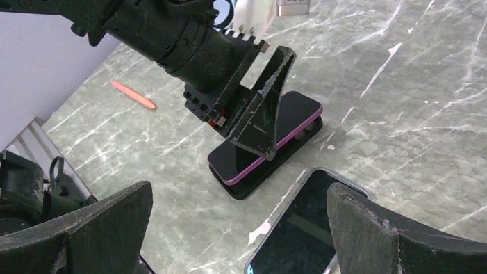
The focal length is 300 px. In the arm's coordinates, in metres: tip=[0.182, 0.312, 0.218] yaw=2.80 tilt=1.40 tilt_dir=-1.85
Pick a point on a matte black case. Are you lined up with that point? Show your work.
Matte black case: at (260, 176)
Where the gripper would land if lowered vertically: (315, 258)
Gap right in the image ≈ -0.057 m
Gap up in the image ≈ 0.100 m
Image right, in the arm's axes = (cos(yaw), sin(yaw)) = (cos(2.80), sin(2.80)) = (-0.942, 0.335)
Image up, in the arm's axes = (-sin(yaw), cos(yaw)) = (-0.335, -0.942)
Move = gap right · image right + gap up · image up = -0.057 · (-0.942, 0.335) + 0.100 · (-0.335, -0.942) = (0.020, -0.113) m
Target = tip + move = (0.182, 0.312) + (0.020, -0.113) = (0.202, 0.199) m
Distance to move = √(0.020² + (-0.113)²) = 0.115 m
Lined up (within 0.02 m)? 0.115 ≥ 0.02, so no
